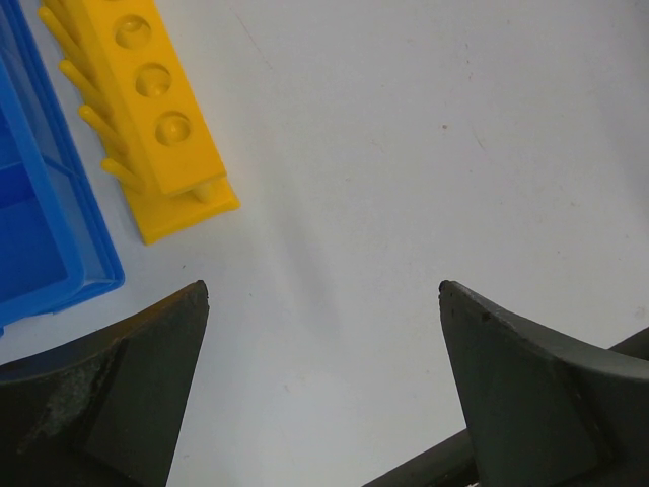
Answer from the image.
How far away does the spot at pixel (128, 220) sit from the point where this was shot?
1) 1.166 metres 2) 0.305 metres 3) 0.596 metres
2
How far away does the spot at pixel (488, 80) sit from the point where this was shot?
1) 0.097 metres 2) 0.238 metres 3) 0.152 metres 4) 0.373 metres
4
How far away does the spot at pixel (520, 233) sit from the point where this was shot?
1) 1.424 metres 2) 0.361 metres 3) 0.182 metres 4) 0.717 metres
2
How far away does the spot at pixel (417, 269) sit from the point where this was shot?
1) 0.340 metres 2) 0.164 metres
1
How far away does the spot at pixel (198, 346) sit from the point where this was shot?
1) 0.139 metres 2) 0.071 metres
1
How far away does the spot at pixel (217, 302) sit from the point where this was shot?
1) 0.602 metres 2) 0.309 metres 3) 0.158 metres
2
